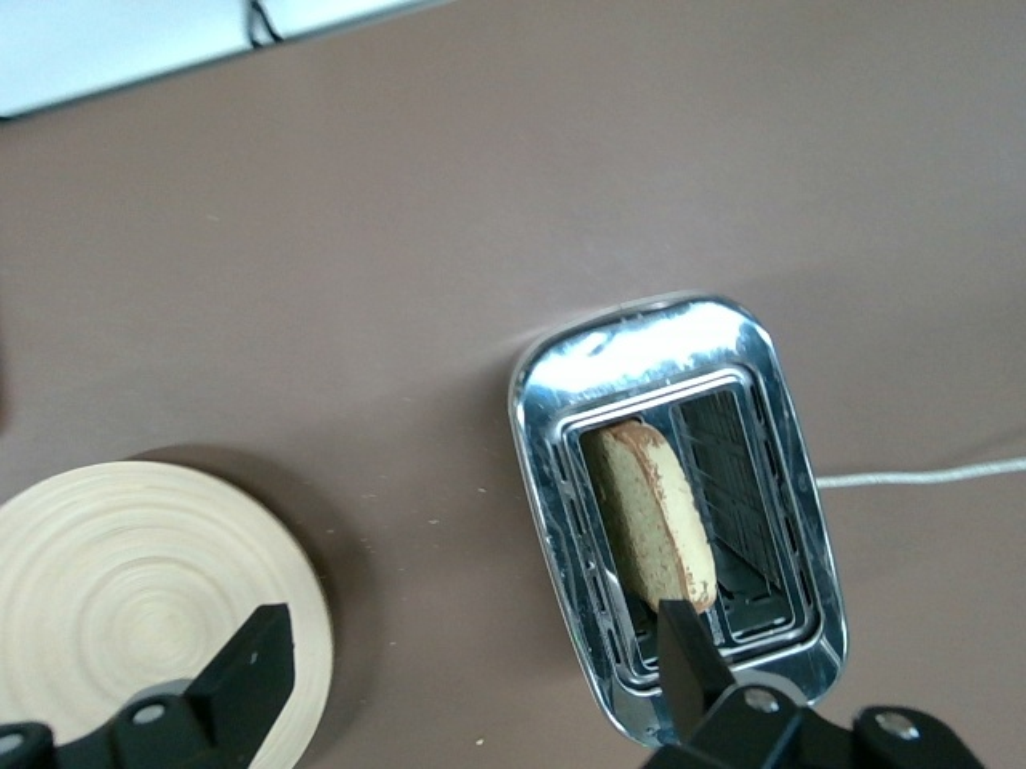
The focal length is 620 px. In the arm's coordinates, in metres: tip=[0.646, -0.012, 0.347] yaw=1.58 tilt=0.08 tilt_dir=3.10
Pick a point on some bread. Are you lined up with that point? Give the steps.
Bread: pixel (643, 489)
Where the gripper would land: (498, 443)
Gap right in the picture ≈ 0.078 m
Gap up in the picture ≈ 0.000 m
Picture right, in the arm's axes = (cos(yaw), sin(yaw)) = (cos(1.58), sin(1.58)) = (-0.009, 1.000)
Picture up, in the arm's axes = (-sin(yaw), cos(yaw)) = (-1.000, -0.009)
Move = gap right × picture right + gap up × picture up = 0.078 × (-0.009, 1.000) + 0.000 × (-1.000, -0.009) = (-0.001, 0.078) m
New position = tip + move = (0.646, -0.012) + (-0.001, 0.078) = (0.645, 0.066) m
Distance to move = √((-0.001)² + 0.078²) = 0.078 m
Lined up (within 0.02 m)? 0.078 ≥ 0.02, so no
